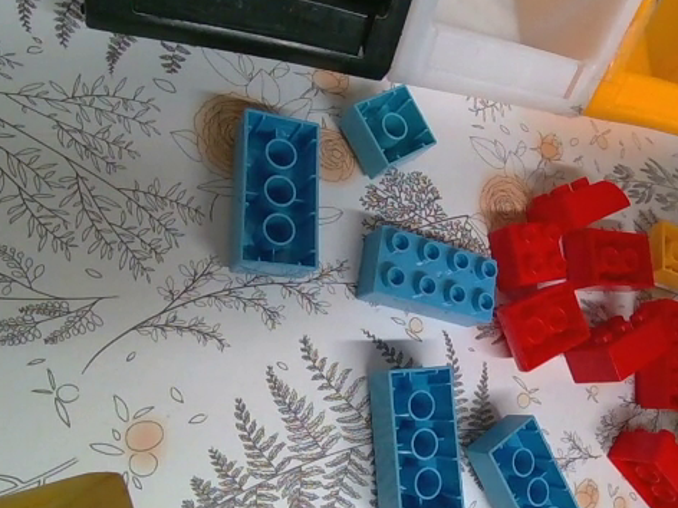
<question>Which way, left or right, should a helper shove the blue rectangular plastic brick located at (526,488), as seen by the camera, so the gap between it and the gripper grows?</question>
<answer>right</answer>
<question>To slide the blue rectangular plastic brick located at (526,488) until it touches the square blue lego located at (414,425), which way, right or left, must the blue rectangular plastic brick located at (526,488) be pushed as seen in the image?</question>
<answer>left</answer>
